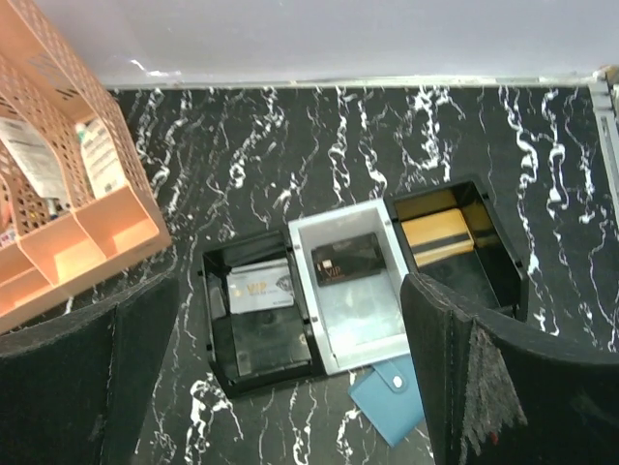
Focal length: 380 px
If only the right half of the picture were blacked out, would the black tray at <488, 275> be mostly blacked out too?
A: yes
B: no
A
Would a gripper nudging the black tray at <488, 275> straight to the image's closest side edge push it left or right?
A: left
B: right
B
